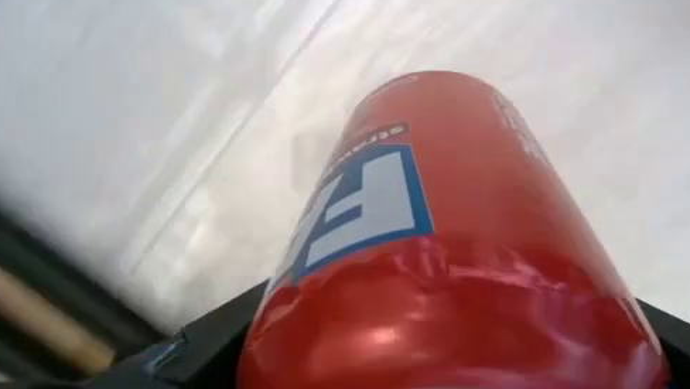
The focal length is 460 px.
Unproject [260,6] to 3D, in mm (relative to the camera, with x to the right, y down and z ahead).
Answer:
(-40, -91, 229)

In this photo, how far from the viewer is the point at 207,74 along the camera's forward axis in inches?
9.35

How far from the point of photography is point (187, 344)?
2.81 inches

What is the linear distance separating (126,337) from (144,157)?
101mm

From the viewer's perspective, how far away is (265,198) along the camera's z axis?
250mm

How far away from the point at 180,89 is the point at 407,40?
0.118 m

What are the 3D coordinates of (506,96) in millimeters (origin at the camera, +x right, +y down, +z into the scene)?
(82, -49, 228)

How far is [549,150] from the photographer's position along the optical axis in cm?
23.2

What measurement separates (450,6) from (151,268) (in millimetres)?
212

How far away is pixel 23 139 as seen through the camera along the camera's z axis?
252 mm

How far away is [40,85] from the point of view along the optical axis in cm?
24.5

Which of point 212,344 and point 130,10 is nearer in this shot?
point 212,344

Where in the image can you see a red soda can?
[444, 242]

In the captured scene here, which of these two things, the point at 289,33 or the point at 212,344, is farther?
the point at 289,33

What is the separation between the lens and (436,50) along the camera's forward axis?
0.227 meters

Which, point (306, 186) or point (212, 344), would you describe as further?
point (306, 186)

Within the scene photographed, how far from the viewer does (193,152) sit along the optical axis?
247mm

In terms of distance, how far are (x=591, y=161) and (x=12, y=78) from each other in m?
0.302
